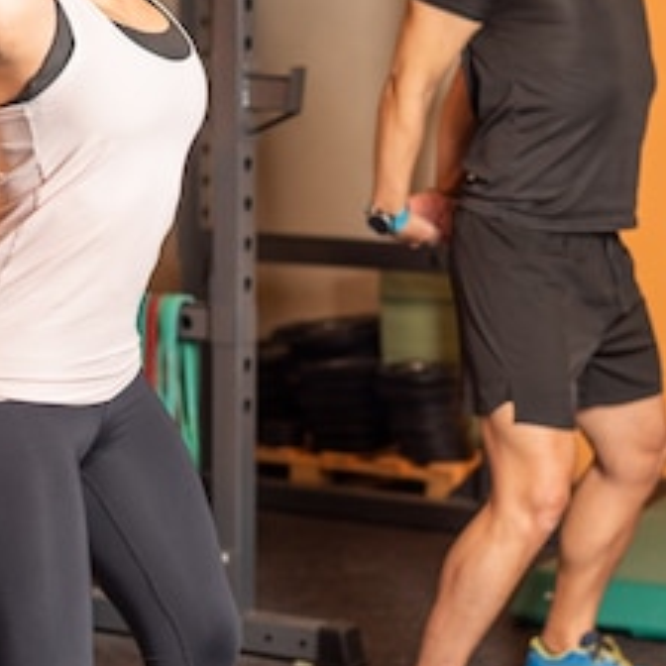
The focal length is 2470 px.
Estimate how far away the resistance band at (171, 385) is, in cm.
454.3
